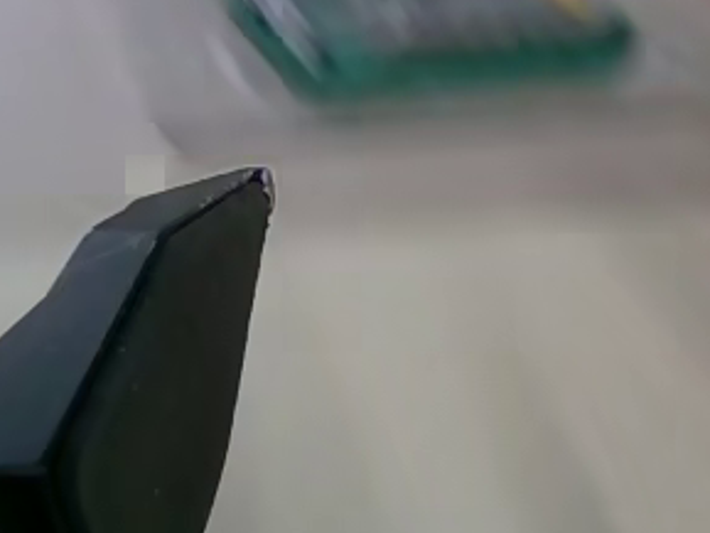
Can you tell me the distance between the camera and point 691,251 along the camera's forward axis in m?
0.284

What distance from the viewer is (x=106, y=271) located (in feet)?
0.254

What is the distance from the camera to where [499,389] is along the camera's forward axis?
0.225m

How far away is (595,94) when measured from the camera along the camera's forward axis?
0.351m

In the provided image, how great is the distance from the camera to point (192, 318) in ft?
0.274

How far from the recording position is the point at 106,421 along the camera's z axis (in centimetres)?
6.9

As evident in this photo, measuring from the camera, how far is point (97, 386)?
68 mm

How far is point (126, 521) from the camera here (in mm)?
72
